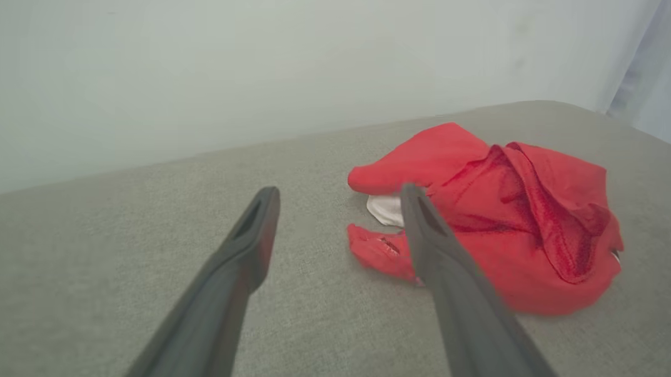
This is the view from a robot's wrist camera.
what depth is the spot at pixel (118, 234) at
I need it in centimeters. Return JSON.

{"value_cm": 28.4}

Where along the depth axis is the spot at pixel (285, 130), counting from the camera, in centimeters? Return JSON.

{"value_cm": 61.4}

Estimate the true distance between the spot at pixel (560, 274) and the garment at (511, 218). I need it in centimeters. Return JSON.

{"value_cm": 4.5}

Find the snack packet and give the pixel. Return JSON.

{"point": null}

